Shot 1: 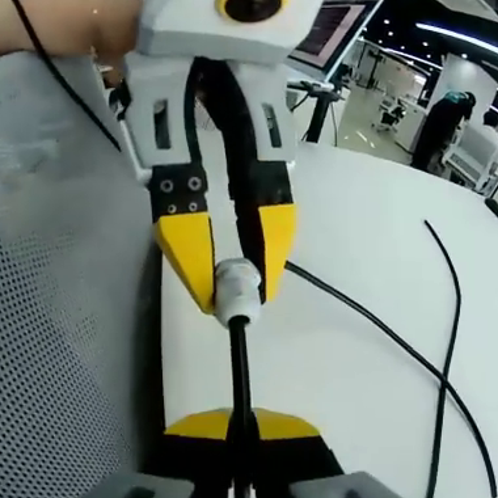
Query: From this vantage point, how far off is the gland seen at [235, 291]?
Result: 115 mm.
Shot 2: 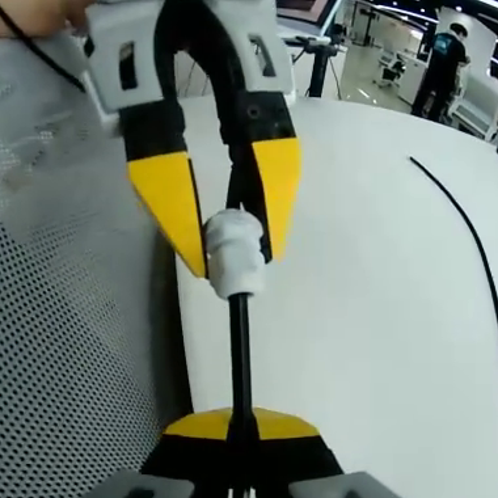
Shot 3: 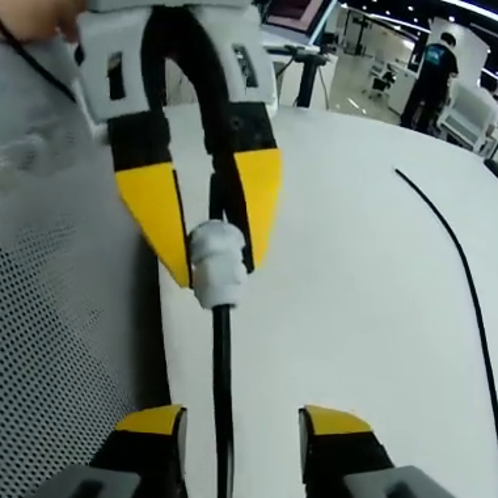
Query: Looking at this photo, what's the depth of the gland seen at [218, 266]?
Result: 105 mm.
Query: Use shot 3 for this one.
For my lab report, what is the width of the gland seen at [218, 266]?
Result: 20 mm.
